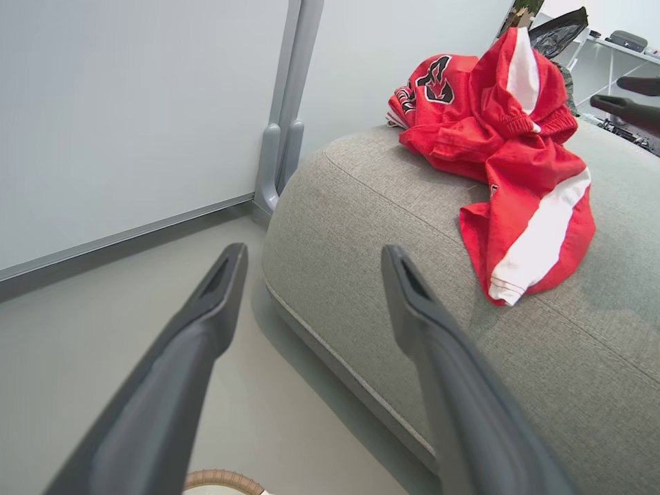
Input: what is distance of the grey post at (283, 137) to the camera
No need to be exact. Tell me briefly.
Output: Depth: 71 cm.
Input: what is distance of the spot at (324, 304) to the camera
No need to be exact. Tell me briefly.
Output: Depth: 42 cm.
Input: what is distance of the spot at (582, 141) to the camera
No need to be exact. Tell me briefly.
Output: Depth: 66 cm.
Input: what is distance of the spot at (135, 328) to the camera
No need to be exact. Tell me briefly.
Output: Depth: 50 cm.
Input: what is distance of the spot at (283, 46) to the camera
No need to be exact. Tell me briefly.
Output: Depth: 57 cm.
